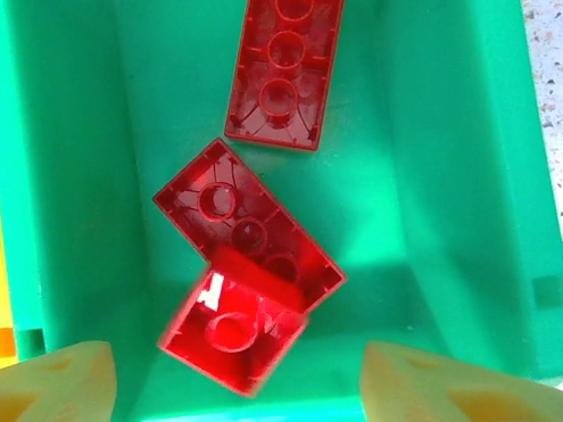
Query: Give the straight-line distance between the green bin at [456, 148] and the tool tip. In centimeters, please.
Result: 7 centimeters
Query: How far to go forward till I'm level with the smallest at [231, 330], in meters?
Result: 0.04 meters
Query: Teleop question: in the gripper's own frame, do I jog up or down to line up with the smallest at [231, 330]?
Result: Down
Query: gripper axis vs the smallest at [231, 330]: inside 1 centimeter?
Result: Nope
